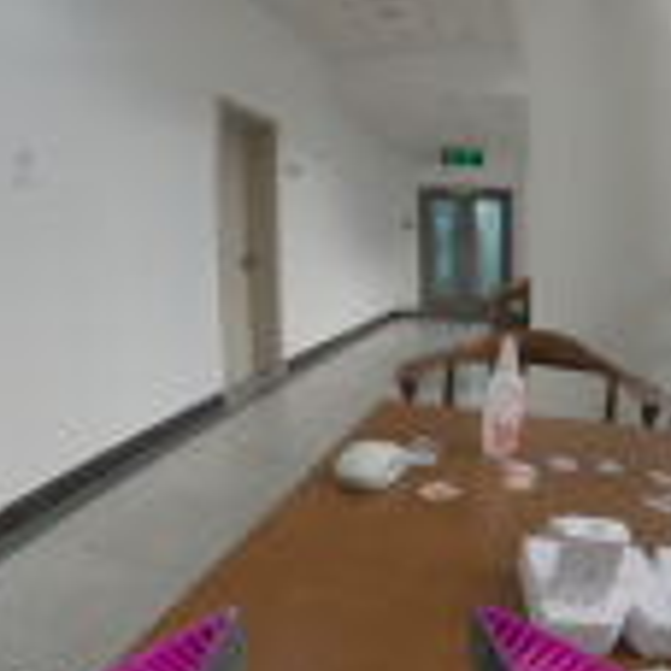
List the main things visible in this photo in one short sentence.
A table with a spray bottle, a rounded white object, small flat pieces and white boxes stands by a chair in a hallway with doors and a green sign.

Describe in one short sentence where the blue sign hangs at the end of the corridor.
The sign is green rather than blue, and it hangs above the doors at the end of the corridor.

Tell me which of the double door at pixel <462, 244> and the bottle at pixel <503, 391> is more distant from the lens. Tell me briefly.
The double door is further.

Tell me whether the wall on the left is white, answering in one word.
Yes

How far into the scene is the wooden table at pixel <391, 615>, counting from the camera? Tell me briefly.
Approximately 1.1 ft.

